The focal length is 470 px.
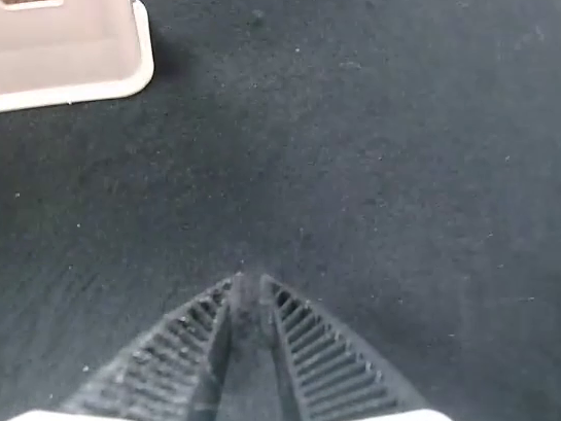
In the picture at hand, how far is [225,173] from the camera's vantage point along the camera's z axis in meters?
0.213

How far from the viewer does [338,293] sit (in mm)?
193

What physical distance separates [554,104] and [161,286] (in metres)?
0.209

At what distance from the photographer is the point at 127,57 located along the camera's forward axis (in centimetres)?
22.8

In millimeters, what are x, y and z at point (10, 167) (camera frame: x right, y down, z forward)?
(-121, -19, 210)

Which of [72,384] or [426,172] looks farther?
[426,172]

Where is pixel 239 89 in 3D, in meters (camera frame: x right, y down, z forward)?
(-0.020, -0.060, 0.232)

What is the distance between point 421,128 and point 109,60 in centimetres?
15.4

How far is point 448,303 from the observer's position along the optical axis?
193 mm

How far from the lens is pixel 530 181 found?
21.8cm

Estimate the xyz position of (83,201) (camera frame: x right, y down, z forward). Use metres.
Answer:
(-0.086, -0.004, 0.205)

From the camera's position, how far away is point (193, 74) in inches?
9.22

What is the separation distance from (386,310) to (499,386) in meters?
0.050

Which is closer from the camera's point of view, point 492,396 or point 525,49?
point 492,396

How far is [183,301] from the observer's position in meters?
0.188

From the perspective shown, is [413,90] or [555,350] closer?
[555,350]

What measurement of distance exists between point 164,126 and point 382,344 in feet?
0.454

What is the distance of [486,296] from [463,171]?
0.059 m

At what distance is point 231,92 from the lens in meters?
0.231

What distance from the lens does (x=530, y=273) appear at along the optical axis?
0.656ft

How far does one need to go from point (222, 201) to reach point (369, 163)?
0.070 meters
